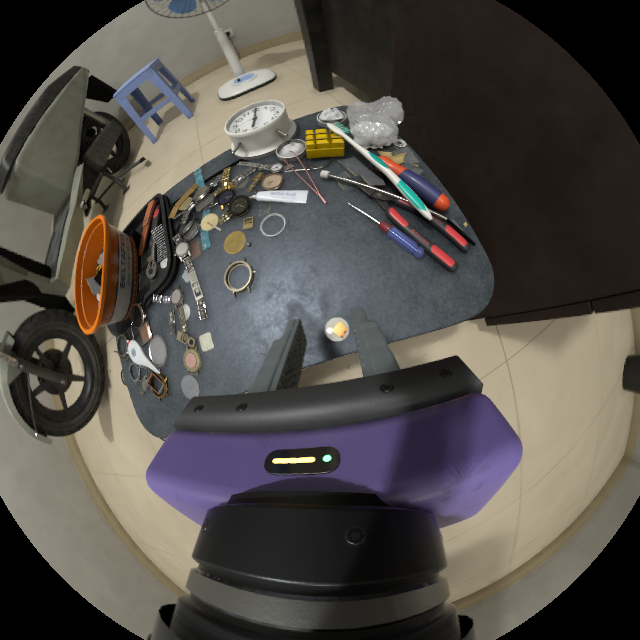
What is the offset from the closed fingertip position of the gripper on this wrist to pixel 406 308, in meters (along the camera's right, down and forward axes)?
(0.088, -0.018, 0.043)

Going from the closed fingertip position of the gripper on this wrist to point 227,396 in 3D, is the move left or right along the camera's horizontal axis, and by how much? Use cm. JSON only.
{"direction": "left", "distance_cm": 4.3}

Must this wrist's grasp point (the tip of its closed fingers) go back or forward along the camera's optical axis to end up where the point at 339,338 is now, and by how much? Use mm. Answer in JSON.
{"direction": "forward", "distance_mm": 47}

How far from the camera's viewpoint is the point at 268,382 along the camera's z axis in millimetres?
101

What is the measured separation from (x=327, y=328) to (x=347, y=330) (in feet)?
0.070

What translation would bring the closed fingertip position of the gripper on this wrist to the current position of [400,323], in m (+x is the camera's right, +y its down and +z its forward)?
(0.081, -0.002, 0.043)

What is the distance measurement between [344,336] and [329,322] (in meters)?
0.022

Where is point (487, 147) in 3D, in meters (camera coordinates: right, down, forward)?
(0.230, -0.236, 0.171)

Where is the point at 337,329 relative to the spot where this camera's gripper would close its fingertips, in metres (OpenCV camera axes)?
(0.012, 0.005, 0.048)

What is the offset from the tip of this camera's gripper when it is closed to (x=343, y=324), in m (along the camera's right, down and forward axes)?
(0.019, -0.001, 0.047)

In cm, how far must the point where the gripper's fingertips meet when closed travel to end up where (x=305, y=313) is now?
6.2

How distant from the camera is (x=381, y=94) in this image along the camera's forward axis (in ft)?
1.346

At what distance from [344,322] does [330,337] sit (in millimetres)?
22

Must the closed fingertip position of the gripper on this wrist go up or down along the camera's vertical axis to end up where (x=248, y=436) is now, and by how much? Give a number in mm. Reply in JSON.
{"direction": "down", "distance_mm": 29}

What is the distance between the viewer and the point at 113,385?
60.8cm

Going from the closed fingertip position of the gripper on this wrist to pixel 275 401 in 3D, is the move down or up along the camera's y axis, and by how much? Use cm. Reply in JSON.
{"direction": "down", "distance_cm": 2.3}

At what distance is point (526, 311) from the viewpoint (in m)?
0.251

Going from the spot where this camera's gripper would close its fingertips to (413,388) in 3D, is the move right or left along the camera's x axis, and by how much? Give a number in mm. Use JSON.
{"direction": "right", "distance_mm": 22}

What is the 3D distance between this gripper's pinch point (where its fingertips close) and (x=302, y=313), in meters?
0.064

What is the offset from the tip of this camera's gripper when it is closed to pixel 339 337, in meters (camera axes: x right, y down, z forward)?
(0.014, 0.013, 0.047)
